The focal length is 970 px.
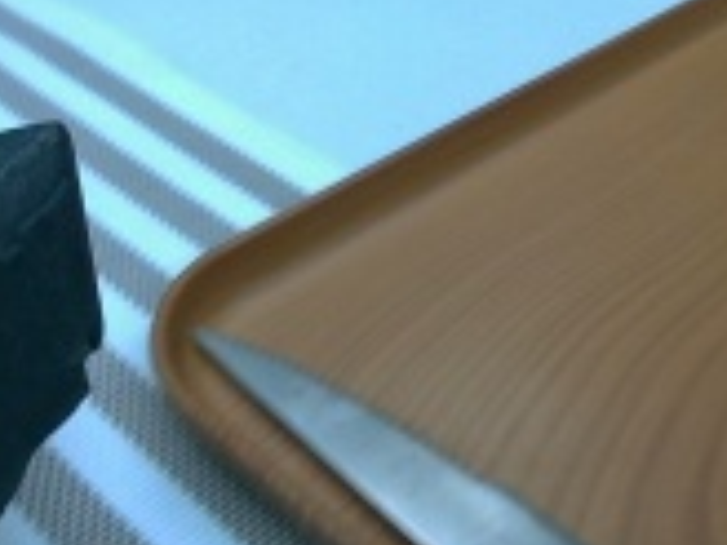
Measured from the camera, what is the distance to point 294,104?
29.9cm

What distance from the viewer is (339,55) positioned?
12.76 inches

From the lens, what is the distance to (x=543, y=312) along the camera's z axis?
0.220 m

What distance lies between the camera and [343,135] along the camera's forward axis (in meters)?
0.284

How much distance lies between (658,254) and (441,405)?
7.6 cm

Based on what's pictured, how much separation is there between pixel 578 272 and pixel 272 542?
0.098 m

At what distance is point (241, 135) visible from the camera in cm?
28.3

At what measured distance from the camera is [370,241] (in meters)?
0.239

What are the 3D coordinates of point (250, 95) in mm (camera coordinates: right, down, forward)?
(-34, -55, 302)

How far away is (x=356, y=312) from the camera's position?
220 millimetres

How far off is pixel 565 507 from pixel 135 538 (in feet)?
0.250

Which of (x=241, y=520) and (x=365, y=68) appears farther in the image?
(x=365, y=68)

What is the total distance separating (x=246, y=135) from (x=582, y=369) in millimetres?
128

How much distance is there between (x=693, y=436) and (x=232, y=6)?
0.237 m

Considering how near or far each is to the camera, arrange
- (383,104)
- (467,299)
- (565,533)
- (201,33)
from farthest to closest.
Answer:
1. (201,33)
2. (383,104)
3. (467,299)
4. (565,533)

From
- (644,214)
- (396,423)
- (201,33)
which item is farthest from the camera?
(201,33)

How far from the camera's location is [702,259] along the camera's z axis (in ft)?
0.768

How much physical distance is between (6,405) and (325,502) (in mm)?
108

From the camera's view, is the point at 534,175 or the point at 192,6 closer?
the point at 534,175

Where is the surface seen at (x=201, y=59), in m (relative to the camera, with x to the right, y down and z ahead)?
(-0.052, -0.070, 0.321)

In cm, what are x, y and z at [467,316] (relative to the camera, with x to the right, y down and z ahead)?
(2.4, 1.0, 21.9)

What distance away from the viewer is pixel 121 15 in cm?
34.5

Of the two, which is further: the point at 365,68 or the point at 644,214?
the point at 365,68
